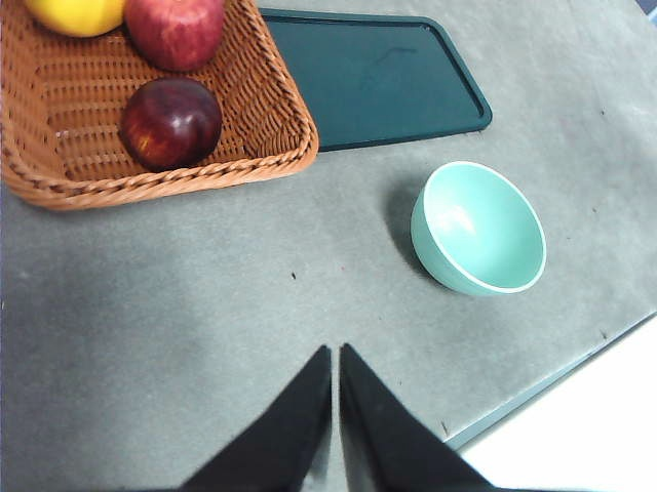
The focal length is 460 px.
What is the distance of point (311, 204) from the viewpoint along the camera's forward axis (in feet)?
1.278

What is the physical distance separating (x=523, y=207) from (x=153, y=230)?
12.16 inches

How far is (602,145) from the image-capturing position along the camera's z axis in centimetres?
62.2

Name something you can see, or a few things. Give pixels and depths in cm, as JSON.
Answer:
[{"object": "plum", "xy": [171, 123], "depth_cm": 29.2}, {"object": "apple", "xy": [176, 31], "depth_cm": 32.6}, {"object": "wicker basket", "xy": [269, 103], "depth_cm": 35.7}]

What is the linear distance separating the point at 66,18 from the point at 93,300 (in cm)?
18.6

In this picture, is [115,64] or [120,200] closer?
[120,200]

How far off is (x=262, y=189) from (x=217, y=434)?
18.5cm

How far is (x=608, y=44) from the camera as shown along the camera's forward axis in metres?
0.773

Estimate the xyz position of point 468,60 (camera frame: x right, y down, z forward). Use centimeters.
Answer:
(16.4, -23.1, 58.1)

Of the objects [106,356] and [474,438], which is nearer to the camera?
[106,356]

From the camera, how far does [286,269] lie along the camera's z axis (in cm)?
35.3

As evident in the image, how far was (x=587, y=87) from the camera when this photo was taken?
676 mm

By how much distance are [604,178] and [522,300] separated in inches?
10.14

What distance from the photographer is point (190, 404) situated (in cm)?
28.7

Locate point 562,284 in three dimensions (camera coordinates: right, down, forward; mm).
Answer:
(227, 38, 472)

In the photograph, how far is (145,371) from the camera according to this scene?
0.934ft

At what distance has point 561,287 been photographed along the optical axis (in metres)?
0.469

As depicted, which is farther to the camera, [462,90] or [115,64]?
[462,90]
